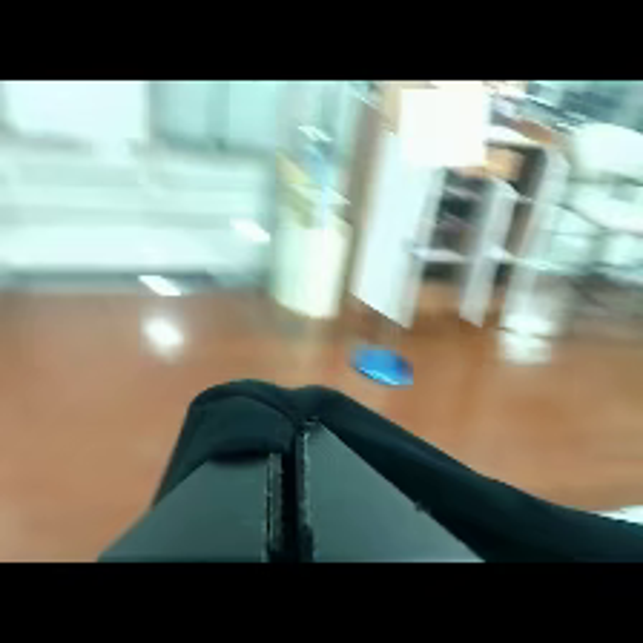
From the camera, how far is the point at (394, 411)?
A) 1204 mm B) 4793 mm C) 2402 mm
C
